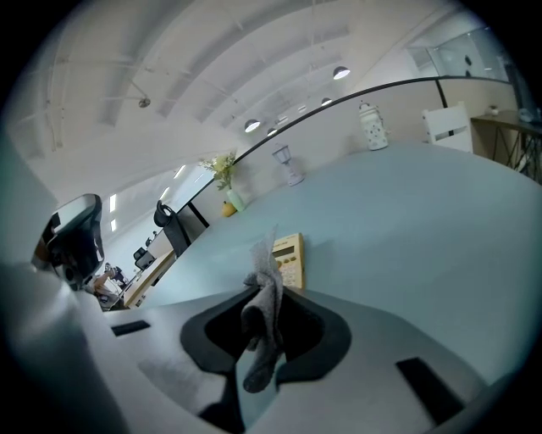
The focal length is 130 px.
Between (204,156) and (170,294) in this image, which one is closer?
(170,294)

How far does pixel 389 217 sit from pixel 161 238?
185.0 cm

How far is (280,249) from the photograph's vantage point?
0.190 metres

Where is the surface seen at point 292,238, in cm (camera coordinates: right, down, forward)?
(3.5, 2.7, 19.8)

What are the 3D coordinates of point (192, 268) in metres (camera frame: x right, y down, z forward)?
(-0.258, 0.155, 0.374)

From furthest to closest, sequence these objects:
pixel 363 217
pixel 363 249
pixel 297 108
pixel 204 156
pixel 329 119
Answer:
pixel 297 108
pixel 204 156
pixel 329 119
pixel 363 217
pixel 363 249

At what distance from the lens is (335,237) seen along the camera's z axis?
0.566 ft

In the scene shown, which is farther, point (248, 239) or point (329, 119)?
point (329, 119)

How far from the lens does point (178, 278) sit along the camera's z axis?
369 millimetres

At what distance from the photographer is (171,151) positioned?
2356 millimetres

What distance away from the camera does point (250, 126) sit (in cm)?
306.2

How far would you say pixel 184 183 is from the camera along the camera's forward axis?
4.860 metres

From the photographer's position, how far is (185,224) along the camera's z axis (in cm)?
101.0

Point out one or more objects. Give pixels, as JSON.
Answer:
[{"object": "table", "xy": [407, 216]}, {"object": "cloth", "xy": [262, 299]}]

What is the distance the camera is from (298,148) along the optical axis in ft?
1.812

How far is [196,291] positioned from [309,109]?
20.592 ft

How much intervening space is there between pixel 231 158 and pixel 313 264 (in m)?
0.574

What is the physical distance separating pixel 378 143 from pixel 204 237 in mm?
899
